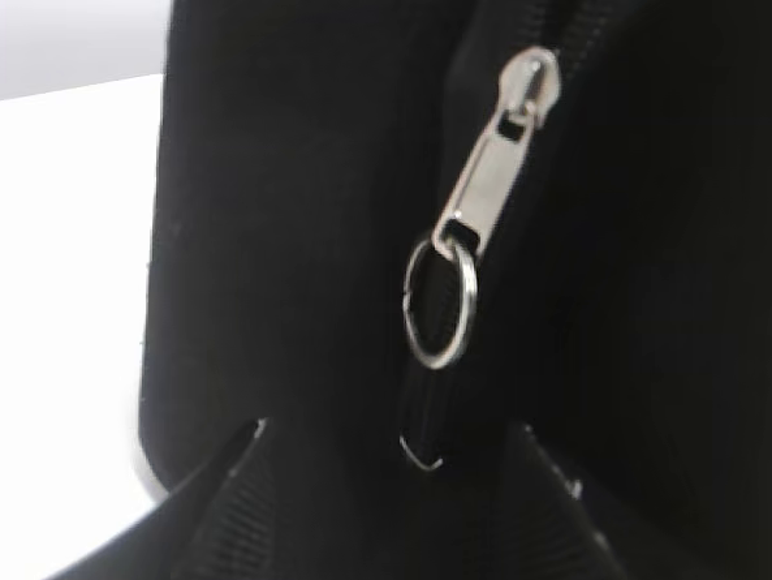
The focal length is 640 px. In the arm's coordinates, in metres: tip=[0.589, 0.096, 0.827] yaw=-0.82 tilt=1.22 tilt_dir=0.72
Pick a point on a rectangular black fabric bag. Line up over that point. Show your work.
Rectangular black fabric bag: pixel (289, 235)
Where the gripper would land: (386, 515)
Error right in the image ≈ -0.025 m
Error up in the image ≈ 0.042 m
Image right, in the arm's axes = (cos(yaw), sin(yaw)) = (cos(-0.82), sin(-0.82)) = (0.682, -0.731)
Image up, in the arm's axes = (-sin(yaw), cos(yaw)) = (0.731, 0.682)
Move = error right · image right + error up · image up = -0.025 · (0.682, -0.731) + 0.042 · (0.731, 0.682) = (0.014, 0.047) m
New position = tip + move = (0.589, 0.096) + (0.014, 0.047) = (0.603, 0.143) m
Distance to move = √(0.014² + 0.047²) = 0.049 m
Already lined up (within 0.02 m)? 0.049 ≥ 0.02, so no
